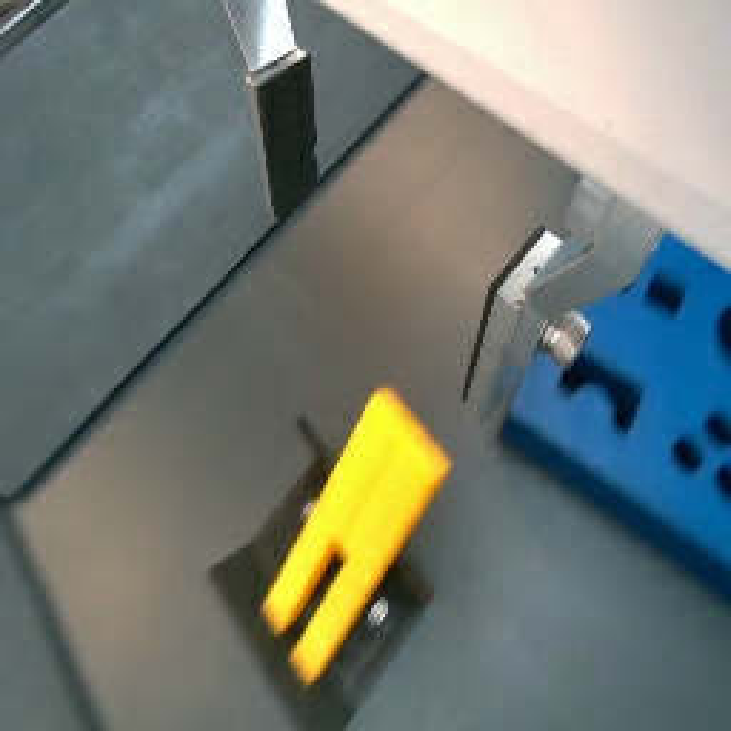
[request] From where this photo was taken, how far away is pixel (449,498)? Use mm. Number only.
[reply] 347
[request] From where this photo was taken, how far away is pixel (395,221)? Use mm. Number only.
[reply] 429
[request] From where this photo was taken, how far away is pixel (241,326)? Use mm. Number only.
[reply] 414
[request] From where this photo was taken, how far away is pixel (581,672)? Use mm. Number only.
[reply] 302
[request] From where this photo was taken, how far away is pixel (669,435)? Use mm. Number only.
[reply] 294
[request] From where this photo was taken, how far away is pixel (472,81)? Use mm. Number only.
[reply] 77
